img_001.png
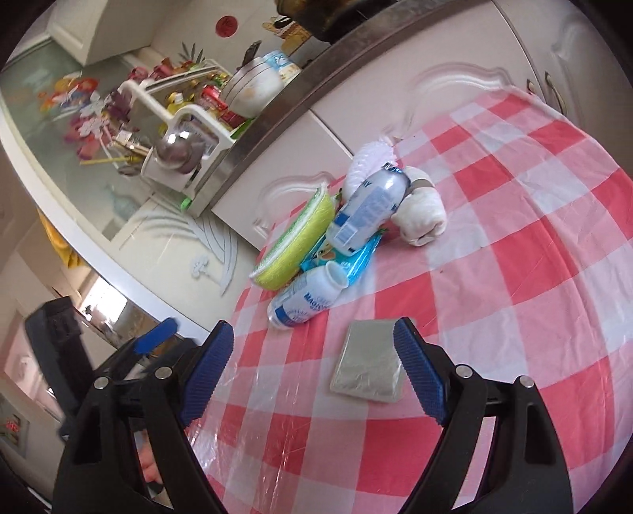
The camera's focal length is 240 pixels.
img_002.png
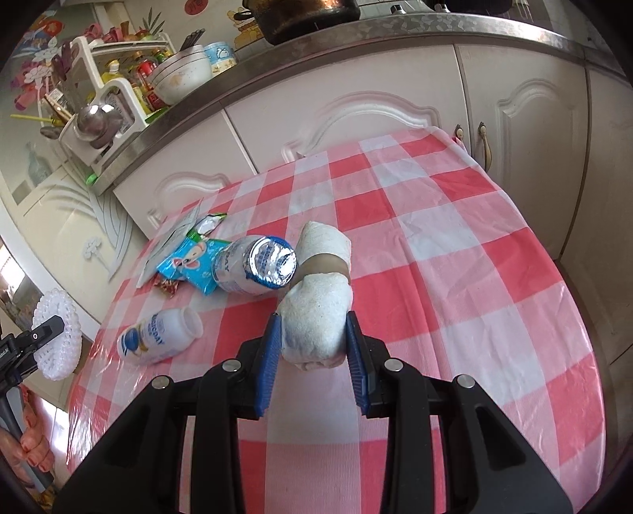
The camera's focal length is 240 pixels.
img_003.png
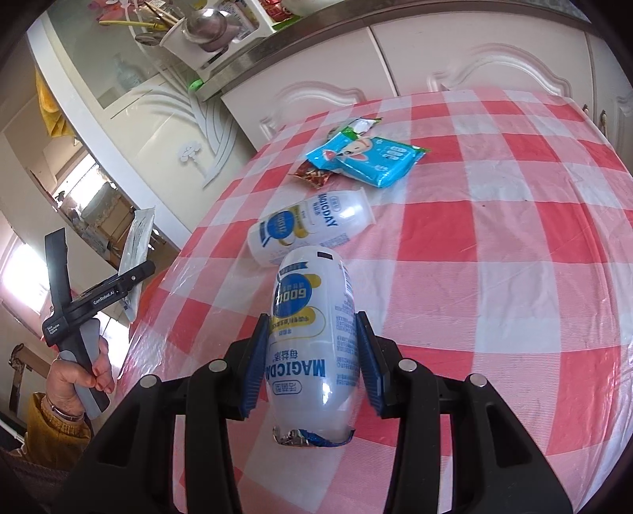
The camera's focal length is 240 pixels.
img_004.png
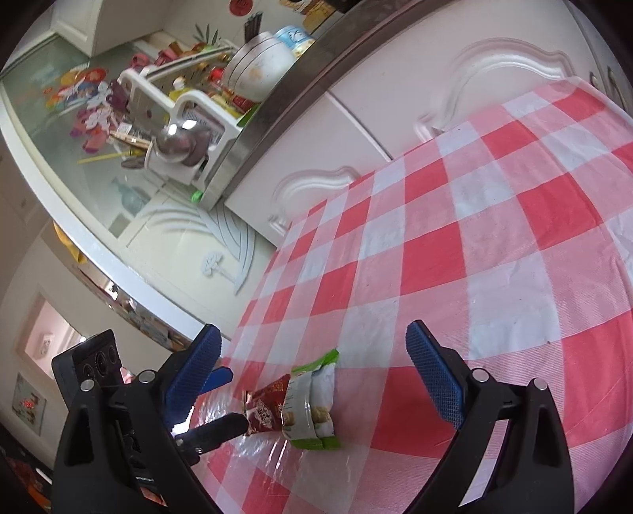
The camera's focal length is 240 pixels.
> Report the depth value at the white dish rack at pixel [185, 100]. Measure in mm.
345
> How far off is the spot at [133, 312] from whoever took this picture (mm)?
2022
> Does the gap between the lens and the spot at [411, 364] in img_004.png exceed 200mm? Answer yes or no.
No.
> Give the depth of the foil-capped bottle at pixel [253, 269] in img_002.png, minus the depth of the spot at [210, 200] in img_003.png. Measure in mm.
-481
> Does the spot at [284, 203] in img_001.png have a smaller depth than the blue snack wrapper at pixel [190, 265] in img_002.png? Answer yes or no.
No.
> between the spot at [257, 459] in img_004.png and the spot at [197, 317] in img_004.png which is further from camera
spot at [197, 317] in img_004.png
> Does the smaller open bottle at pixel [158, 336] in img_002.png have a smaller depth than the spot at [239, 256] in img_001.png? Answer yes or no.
Yes.
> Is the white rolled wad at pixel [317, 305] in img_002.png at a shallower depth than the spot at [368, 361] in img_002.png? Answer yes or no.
No.
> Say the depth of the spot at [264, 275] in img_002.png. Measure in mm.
131
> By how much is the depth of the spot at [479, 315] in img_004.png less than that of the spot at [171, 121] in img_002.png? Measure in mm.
216
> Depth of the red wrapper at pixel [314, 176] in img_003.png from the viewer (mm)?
252
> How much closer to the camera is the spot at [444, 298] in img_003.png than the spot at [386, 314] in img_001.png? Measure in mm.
66
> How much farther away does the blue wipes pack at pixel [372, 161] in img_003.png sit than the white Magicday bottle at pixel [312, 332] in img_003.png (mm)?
117
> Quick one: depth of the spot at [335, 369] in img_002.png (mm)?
135
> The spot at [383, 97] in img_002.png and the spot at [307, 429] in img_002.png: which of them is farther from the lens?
spot at [383, 97] in img_002.png
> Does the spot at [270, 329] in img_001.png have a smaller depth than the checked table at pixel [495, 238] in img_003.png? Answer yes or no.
No.
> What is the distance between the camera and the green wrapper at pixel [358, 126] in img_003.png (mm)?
271
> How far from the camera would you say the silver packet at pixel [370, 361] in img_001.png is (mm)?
165
